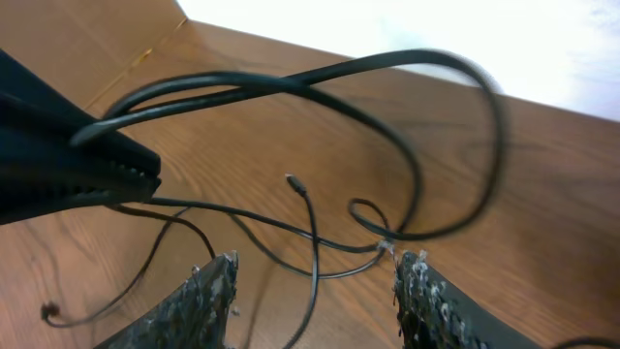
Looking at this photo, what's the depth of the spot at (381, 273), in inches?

The spot at (381, 273) sits about 13.9 in away.

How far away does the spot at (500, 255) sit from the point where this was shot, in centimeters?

Somewhere near 32.5 cm.

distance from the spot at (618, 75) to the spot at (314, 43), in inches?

It's about 17.4 in.

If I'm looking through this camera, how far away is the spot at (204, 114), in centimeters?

Its depth is about 61.3 cm.

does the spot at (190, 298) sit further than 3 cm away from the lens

Yes.

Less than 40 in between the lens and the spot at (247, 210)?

Yes.

